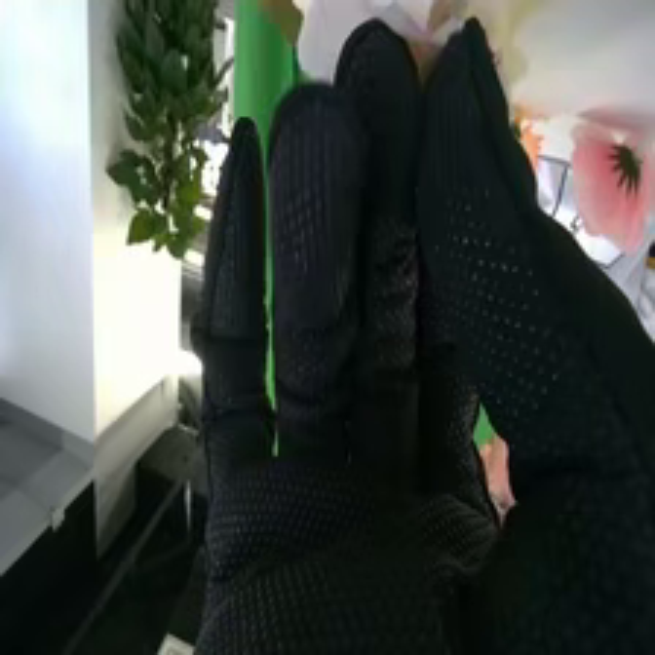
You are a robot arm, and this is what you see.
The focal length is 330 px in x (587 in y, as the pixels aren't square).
**What's the depth of the surface at (176, 150) in this frame?**
278 centimetres

